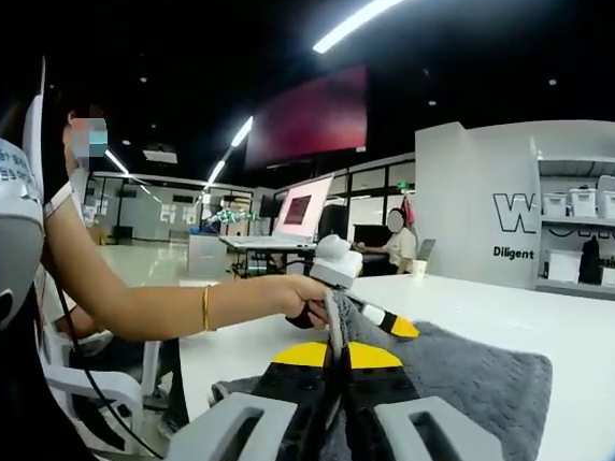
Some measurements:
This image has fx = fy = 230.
The distance between the lens and point (177, 292) is 0.26 metres.
Point (142, 232) sits 5.09 metres from the camera.
Point (491, 192) and point (225, 334) sit about 2.95 metres from each other.
The straight-line distance between point (459, 148) and point (332, 156) is 2.54 metres.
